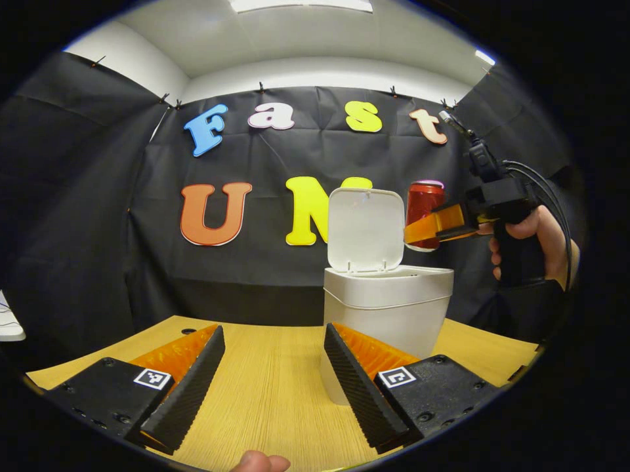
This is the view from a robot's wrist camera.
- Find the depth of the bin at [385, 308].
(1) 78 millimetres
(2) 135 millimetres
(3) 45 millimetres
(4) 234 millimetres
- 4
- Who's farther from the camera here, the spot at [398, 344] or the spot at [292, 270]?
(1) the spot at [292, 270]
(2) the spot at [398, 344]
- 1
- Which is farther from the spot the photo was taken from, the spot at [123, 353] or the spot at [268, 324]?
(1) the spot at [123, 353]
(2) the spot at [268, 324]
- 2
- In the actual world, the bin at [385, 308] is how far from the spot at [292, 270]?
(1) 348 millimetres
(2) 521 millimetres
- 2
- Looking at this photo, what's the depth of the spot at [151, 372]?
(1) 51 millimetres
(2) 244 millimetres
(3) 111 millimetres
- 1
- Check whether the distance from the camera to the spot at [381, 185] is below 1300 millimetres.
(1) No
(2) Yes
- 2
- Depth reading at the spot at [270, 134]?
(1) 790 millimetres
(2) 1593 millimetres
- 1
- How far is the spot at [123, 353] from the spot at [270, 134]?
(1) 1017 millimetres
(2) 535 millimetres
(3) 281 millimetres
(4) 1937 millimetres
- 1
